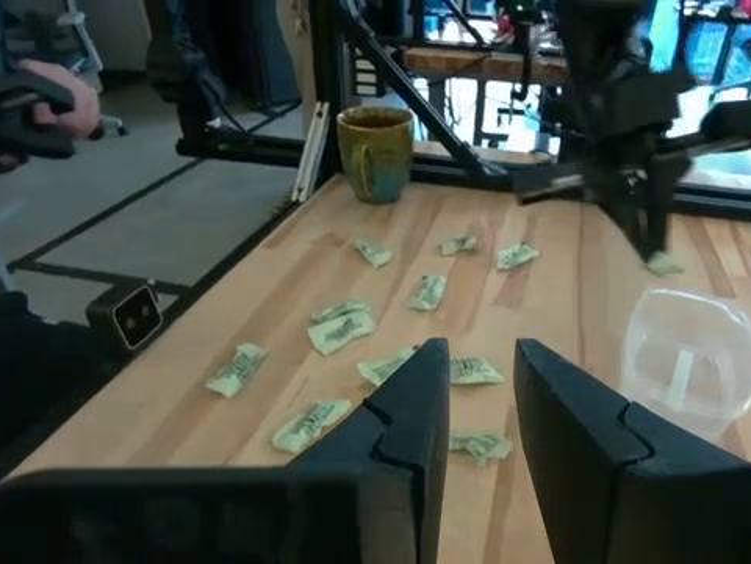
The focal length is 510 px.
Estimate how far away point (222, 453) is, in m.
0.354
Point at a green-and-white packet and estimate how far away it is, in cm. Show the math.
Position in the image: (230, 378)
Edges: (217, 392), (257, 347)
Size in the image = √((257 − 217)² + (392 − 347)²) = 60 px
Actual size ≈ 5.2 cm
Depth = focal length × actual size ÷ size in the image = 510 × 5.2 ÷ 60 = 44.2 cm
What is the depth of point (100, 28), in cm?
377.8
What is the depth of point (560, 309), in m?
0.507
